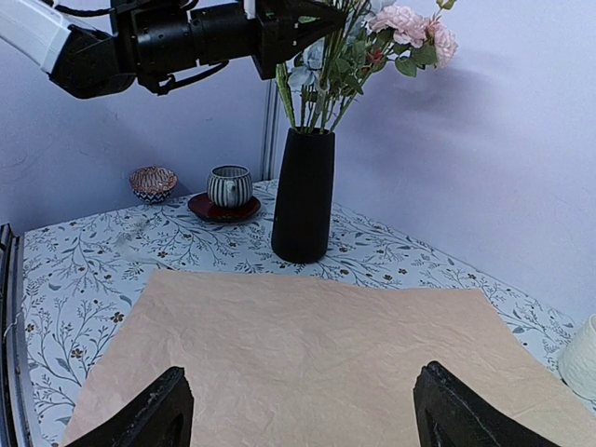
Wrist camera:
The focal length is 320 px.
**Report the depth value at the paper located at x=301, y=362. Answer in m. Return JSON.**
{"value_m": 0.331}

**How far is the vase located at x=304, y=190 from my fingertips, in m? Return JSON.**
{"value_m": 0.394}

